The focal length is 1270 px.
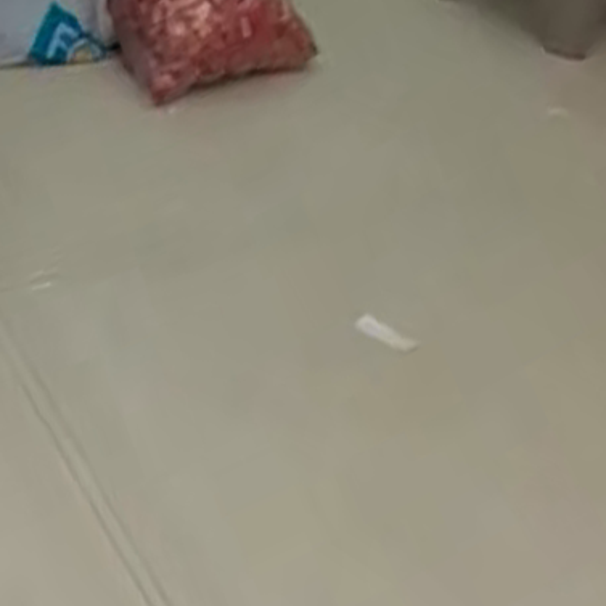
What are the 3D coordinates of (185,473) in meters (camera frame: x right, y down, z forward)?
(-0.136, 0.198, 1.456)

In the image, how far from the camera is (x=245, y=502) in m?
1.46

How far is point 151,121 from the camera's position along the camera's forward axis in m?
1.72

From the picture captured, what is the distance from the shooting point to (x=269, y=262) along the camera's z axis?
5.138 feet

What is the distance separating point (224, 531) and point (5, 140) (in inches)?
22.57

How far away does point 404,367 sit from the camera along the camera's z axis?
4.793 ft

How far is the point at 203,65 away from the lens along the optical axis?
174.1cm

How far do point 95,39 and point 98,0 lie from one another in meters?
0.06

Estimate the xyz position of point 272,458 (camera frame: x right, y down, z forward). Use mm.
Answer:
(-36, 180, 1459)

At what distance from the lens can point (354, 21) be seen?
2.09 m

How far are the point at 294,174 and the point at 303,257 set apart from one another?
0.19m

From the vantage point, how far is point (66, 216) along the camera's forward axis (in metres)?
1.54

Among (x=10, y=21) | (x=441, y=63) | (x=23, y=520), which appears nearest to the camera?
(x=23, y=520)

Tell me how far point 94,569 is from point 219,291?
36.3 centimetres

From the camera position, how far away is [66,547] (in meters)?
1.40

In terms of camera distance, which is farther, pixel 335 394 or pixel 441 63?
pixel 441 63

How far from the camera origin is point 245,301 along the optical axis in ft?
4.99

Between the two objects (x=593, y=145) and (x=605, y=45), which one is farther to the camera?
(x=605, y=45)

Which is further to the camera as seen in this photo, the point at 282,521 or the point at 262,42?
the point at 262,42

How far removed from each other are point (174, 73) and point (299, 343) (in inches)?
18.45

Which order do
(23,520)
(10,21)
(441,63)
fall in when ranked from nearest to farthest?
(23,520)
(10,21)
(441,63)

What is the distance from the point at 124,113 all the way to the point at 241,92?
0.21 metres

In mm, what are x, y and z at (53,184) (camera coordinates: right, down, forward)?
(-313, -150, 1578)
